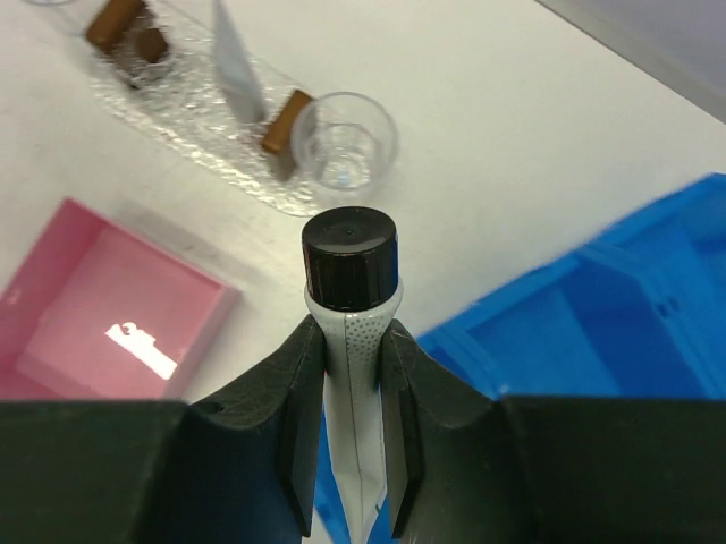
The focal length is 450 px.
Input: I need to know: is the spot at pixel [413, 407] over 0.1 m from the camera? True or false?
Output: False.
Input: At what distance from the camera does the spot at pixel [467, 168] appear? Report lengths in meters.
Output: 0.457 m.
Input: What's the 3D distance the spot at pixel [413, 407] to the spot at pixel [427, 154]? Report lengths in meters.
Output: 0.408 m.
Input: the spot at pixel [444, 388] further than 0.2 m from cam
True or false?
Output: False.
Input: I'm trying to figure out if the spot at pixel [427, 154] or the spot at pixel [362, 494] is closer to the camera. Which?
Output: The spot at pixel [362, 494].
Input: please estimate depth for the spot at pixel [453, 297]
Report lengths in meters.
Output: 0.440 m.
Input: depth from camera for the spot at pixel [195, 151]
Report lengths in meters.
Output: 0.438 m.
